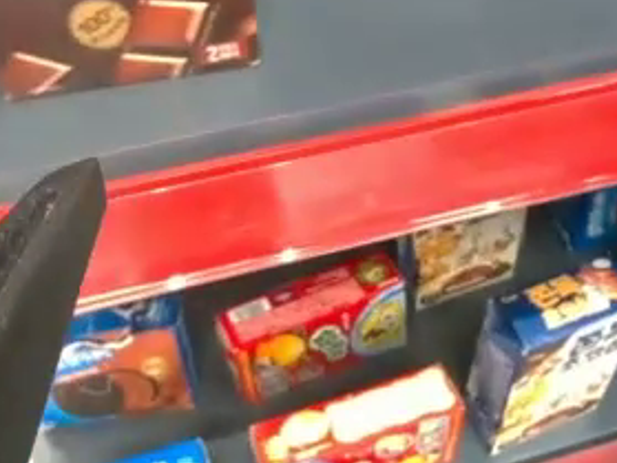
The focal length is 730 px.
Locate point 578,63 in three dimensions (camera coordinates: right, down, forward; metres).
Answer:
(0.106, -0.066, 0.277)

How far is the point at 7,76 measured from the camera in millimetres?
264

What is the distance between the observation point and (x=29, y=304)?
0.311ft

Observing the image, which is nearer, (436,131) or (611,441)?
(436,131)

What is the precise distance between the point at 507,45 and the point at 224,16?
11.2 centimetres

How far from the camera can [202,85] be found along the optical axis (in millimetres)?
278

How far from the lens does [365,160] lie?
26.2cm

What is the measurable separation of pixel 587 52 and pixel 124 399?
491mm

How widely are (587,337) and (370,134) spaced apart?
1.067 ft

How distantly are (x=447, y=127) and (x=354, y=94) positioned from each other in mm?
37

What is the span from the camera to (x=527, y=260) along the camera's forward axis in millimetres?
702

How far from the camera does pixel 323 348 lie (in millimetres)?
630

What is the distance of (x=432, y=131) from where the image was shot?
263mm

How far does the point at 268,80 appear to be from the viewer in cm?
27.7

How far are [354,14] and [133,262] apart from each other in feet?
0.448

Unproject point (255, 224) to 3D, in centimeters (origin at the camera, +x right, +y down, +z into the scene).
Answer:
(-1.9, -0.3, 26.4)

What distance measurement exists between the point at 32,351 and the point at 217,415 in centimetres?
56.3

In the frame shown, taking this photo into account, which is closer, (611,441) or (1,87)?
(1,87)

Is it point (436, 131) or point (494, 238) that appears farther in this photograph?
point (494, 238)

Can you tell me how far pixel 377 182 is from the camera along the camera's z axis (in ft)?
0.877

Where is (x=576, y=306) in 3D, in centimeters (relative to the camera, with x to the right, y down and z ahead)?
(19.0, 5.3, 50.3)
